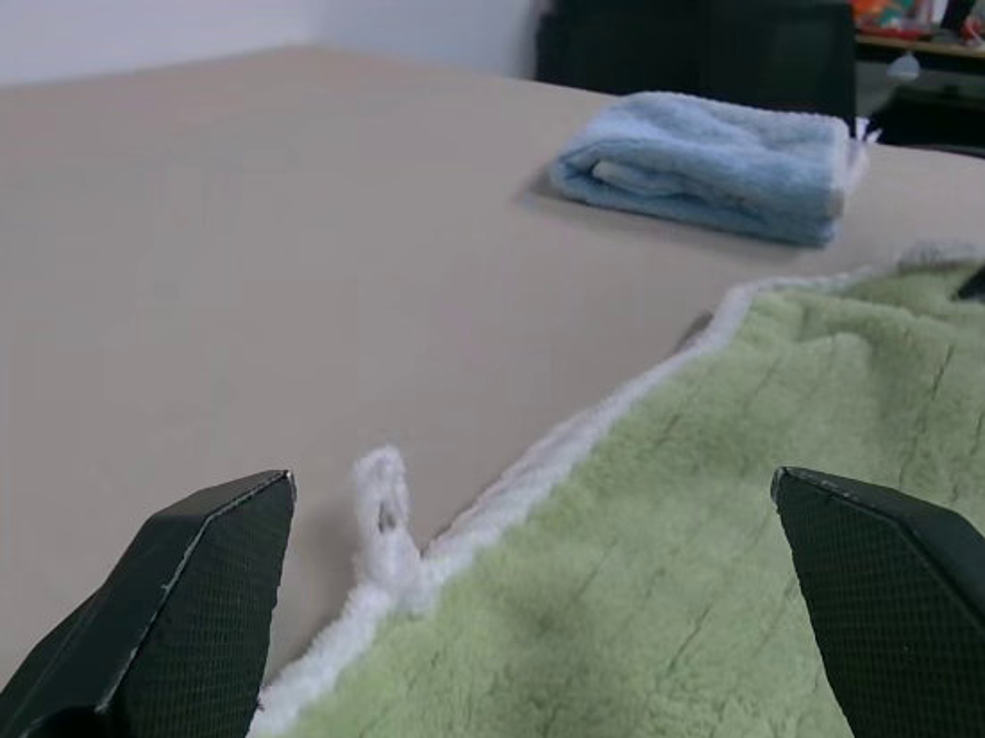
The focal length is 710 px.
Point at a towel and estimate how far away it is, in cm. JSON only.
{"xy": [767, 174], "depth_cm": 36.9}
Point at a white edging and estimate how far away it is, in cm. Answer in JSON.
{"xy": [546, 465], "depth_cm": 17.4}
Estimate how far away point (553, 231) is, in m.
0.371
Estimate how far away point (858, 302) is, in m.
0.243
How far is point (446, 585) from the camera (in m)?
0.142
